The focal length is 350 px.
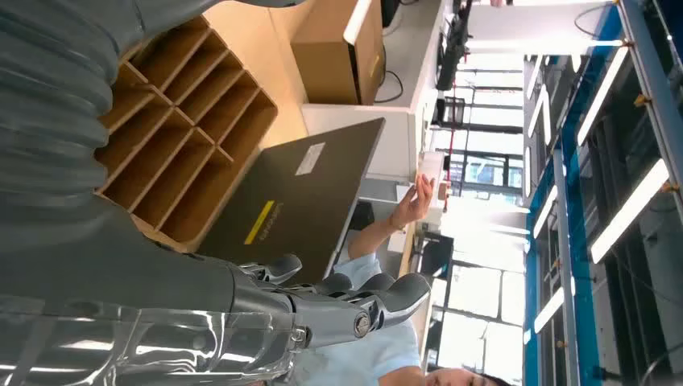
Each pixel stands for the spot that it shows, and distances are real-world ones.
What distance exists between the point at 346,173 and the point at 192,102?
0.199m

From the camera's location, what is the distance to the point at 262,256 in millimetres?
420

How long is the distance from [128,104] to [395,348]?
0.774 metres

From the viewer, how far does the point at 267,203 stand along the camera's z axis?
19.50 inches

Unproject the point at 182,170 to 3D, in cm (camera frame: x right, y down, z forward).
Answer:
(-15.2, -2.5, 33.3)

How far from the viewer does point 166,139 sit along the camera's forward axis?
0.329 metres

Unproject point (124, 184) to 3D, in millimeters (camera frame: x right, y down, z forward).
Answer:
(-188, -11, 300)

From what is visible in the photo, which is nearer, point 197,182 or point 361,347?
point 197,182

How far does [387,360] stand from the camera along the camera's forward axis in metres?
0.825

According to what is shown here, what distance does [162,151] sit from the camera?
321 mm

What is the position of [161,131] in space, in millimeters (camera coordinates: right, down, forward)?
(-174, -64, 334)

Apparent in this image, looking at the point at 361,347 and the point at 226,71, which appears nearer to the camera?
the point at 226,71

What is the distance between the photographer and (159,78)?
328mm

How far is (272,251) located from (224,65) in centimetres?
22.0

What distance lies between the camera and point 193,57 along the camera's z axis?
0.366 metres

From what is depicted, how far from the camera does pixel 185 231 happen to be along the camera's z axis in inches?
12.67

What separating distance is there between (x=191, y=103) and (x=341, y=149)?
213 mm

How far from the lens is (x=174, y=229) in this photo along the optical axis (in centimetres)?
32.3

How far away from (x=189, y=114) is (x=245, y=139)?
0.066 metres

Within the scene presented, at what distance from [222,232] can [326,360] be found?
0.505m
